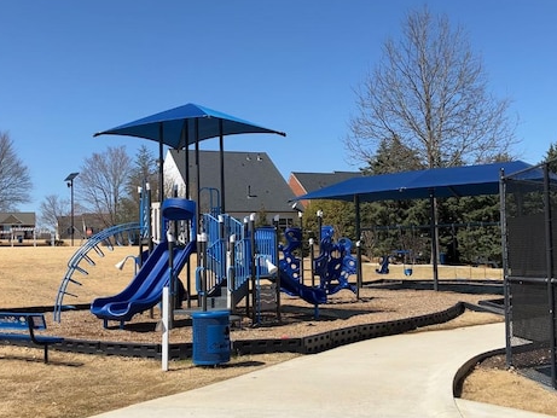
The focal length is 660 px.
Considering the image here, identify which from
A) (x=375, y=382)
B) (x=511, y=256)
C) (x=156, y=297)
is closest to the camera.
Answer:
(x=375, y=382)

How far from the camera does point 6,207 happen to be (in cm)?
6097

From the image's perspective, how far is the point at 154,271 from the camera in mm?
13191

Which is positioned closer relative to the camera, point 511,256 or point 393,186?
point 511,256

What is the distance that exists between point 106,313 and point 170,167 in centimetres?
5548

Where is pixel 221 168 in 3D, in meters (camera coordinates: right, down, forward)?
(-1.29, -0.92, 15.14)

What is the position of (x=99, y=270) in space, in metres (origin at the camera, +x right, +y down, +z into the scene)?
(-7.65, 2.61, 28.50)

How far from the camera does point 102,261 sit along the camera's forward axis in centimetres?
3164

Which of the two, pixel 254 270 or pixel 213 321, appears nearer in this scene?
pixel 213 321

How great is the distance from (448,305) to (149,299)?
7.75 meters

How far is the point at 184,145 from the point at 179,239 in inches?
129

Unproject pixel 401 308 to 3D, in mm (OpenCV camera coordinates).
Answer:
(2997, 2424, 16025)

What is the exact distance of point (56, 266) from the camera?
28.6 m

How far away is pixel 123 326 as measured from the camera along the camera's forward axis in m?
13.2

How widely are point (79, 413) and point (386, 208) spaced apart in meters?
39.1

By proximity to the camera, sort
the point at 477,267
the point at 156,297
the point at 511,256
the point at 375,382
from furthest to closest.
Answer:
1. the point at 477,267
2. the point at 156,297
3. the point at 511,256
4. the point at 375,382

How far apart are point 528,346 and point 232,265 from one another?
5.42 m

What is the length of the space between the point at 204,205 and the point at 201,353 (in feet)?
145

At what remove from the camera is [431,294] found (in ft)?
65.9

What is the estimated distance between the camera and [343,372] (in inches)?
345

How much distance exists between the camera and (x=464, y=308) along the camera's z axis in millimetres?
16645

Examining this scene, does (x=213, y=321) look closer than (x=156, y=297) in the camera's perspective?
Yes

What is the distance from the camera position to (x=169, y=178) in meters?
62.4
